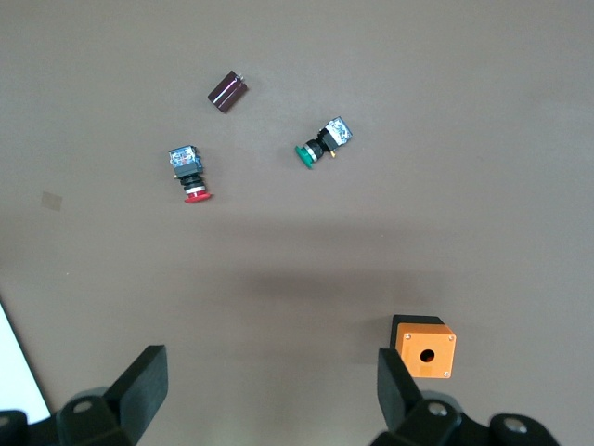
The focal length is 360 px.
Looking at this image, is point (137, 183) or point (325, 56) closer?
point (325, 56)

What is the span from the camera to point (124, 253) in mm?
562

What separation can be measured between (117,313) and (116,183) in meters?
0.211

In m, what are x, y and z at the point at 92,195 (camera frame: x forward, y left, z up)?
(0.545, 0.317, 0.044)

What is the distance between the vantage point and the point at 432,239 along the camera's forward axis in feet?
1.829

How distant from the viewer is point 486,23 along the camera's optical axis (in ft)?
1.646

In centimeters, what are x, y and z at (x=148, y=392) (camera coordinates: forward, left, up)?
(13.2, 5.6, -6.2)

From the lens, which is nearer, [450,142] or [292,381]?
[450,142]

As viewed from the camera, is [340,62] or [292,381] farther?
[292,381]

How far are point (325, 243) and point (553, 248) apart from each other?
14.18 inches

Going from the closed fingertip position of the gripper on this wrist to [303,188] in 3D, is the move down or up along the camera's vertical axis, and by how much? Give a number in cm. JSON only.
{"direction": "up", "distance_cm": 11.4}

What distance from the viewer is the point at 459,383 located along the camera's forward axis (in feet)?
1.974

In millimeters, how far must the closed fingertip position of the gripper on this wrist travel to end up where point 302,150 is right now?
387

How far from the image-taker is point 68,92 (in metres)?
0.518

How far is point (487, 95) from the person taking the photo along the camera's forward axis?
1.703 feet

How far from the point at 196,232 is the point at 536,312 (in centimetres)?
56.2

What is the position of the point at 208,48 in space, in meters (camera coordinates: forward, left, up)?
(0.508, 0.130, 0.250)

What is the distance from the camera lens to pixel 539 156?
1.754ft

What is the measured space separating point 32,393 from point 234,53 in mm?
640

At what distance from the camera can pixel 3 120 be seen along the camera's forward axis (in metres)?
0.525

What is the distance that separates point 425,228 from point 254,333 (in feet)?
1.048

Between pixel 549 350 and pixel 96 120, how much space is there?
80.4 cm

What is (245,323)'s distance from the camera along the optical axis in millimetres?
583

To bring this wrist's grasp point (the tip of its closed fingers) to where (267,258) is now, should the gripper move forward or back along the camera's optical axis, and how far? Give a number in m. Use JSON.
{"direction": "forward", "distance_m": 0.399}

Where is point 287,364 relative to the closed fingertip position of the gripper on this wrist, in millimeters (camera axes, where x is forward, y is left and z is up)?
(432, 9, -173)
